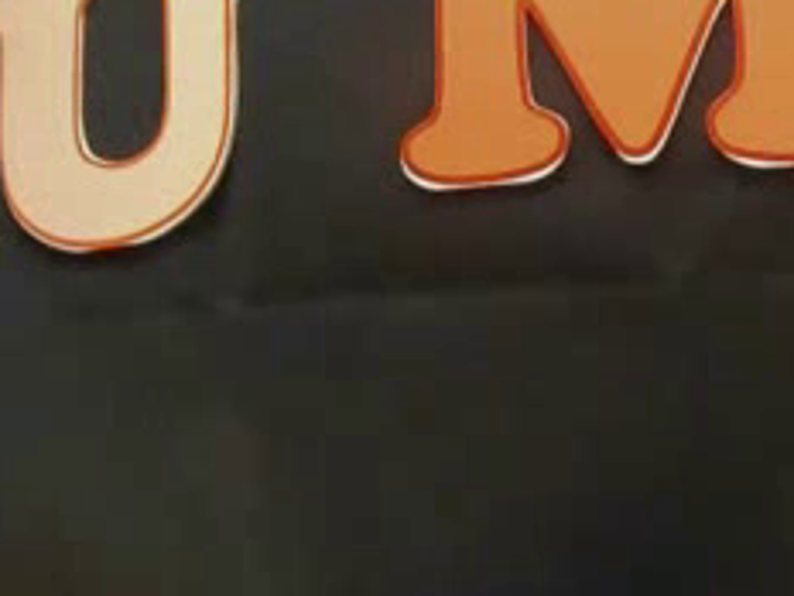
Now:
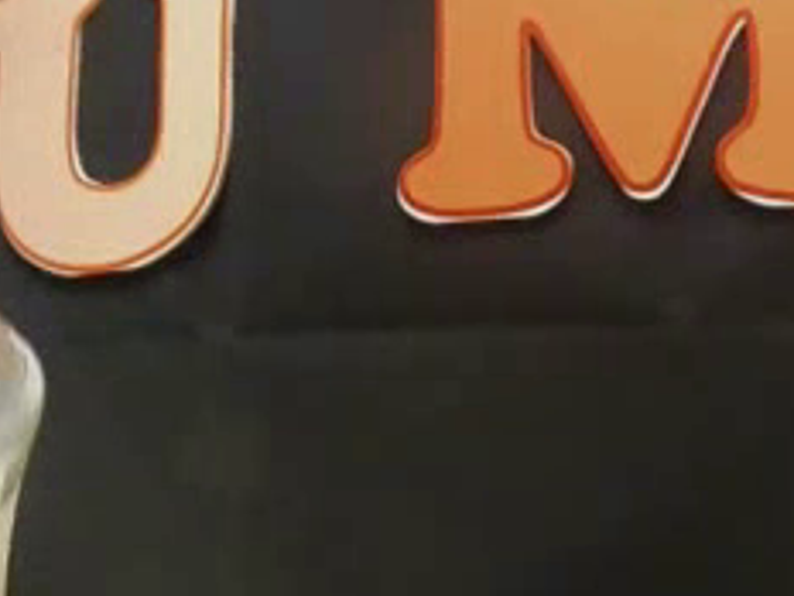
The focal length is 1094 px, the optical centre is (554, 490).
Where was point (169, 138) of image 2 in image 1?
[175, 116]
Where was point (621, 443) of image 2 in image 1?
[621, 396]
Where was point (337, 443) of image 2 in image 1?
[348, 404]
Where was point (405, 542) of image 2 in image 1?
[417, 497]
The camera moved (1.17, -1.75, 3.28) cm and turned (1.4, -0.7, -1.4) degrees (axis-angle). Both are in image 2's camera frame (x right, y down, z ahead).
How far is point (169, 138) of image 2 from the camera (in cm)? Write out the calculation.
Same point in image 1: (175, 116)
Lens distortion: too large to triangulate
Depth ≈ 72.1 cm
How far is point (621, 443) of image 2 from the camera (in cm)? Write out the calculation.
Same point in image 1: (621, 396)
Lens distortion: too large to triangulate
Depth ≈ 64.1 cm
